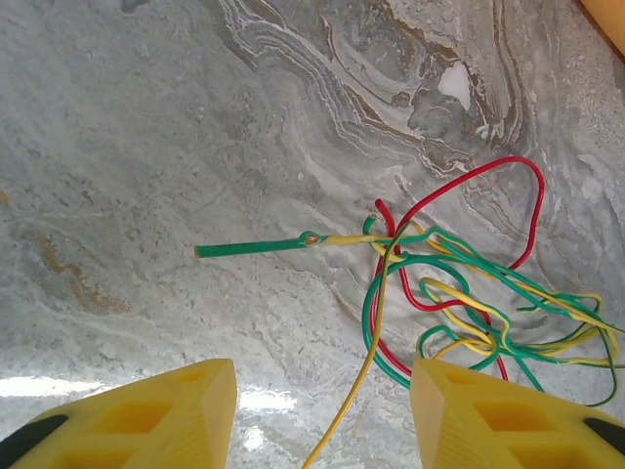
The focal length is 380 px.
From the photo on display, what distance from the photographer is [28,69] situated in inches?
3.95

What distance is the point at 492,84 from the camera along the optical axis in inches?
7.24

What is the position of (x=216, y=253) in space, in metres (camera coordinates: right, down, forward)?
(-0.034, 0.006, 0.130)

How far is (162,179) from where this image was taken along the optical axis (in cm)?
11.9

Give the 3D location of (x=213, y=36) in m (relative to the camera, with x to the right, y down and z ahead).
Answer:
(-0.033, -0.063, 0.121)

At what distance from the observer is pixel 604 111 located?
23.3cm

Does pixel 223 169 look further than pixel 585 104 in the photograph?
No

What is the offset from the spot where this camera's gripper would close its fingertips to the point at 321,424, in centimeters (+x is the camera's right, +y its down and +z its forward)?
(0.1, 4.5, 6.7)

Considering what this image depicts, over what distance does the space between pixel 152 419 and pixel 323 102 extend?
115mm

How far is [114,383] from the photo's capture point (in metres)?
0.12

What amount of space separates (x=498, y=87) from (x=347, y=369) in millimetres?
152

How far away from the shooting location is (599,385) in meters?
0.28

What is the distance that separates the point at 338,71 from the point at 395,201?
58 mm

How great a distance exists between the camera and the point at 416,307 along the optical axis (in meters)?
0.18

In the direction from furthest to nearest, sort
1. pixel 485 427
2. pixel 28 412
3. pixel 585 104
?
pixel 585 104, pixel 28 412, pixel 485 427

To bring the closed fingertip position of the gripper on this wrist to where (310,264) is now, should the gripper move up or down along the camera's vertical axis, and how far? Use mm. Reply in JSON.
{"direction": "up", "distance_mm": 24}

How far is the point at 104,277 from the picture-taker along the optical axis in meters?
0.12

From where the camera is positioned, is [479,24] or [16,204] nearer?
[16,204]

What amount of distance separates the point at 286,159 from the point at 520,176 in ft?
0.45

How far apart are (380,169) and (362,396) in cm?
9.9

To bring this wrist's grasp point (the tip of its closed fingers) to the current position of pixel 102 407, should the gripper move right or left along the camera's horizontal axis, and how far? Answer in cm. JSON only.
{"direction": "left", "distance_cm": 3.9}

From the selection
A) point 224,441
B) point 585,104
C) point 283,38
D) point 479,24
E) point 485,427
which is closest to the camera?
point 485,427

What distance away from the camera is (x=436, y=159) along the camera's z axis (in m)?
0.17

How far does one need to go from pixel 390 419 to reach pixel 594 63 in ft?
0.76

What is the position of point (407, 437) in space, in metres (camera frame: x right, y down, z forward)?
(0.044, 0.099, 0.186)

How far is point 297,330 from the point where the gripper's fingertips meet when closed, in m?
0.06

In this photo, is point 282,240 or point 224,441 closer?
point 224,441
